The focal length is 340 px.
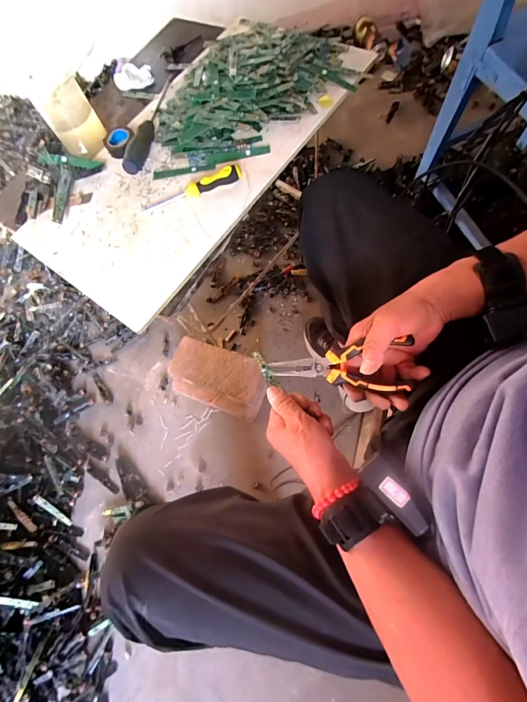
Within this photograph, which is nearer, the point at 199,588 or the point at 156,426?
the point at 199,588

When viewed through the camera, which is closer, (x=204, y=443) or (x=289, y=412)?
(x=289, y=412)

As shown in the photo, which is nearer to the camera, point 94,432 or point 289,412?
point 289,412

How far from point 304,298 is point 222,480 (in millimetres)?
499

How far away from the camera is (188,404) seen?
841 millimetres

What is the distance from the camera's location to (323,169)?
0.971 meters

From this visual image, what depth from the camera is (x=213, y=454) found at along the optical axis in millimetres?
804

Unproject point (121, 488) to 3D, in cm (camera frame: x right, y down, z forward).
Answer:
(-33.1, 32.1, 78.9)

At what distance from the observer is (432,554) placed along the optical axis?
11.84 inches

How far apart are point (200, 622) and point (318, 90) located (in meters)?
0.693

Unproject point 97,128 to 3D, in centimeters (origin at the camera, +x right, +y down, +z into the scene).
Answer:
(-26.6, -35.8, 53.7)

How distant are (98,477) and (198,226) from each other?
0.647 m

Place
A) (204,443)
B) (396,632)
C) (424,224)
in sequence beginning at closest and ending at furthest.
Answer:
(396,632)
(424,224)
(204,443)

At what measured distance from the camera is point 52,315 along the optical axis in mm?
934

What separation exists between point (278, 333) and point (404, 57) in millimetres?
880

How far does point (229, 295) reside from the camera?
940 millimetres

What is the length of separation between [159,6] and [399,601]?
1.531 meters

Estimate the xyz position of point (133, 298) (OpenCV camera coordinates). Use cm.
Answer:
(-17.3, -7.0, 45.0)

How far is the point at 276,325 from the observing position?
2.951 ft

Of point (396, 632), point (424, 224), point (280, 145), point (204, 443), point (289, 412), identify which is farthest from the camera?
point (204, 443)

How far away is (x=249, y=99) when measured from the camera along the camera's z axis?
50.9 centimetres

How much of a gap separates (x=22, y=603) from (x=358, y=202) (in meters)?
0.937

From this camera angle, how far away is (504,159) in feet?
2.905
